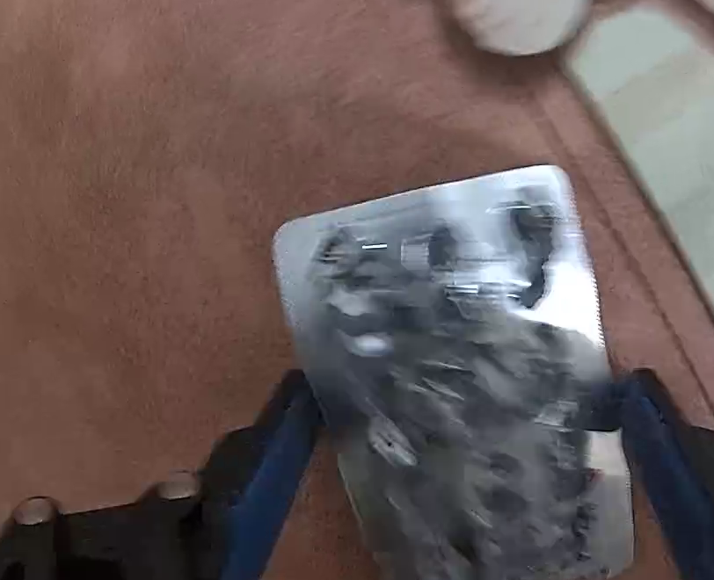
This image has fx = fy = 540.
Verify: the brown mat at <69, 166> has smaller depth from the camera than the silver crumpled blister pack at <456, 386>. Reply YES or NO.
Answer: NO
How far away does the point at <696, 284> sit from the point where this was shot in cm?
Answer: 11.8
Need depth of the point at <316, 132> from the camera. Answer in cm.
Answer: 13.0
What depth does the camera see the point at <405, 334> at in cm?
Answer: 11.8
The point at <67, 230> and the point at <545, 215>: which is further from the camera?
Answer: point at <67, 230>
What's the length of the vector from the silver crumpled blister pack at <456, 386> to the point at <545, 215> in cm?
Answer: 4.3
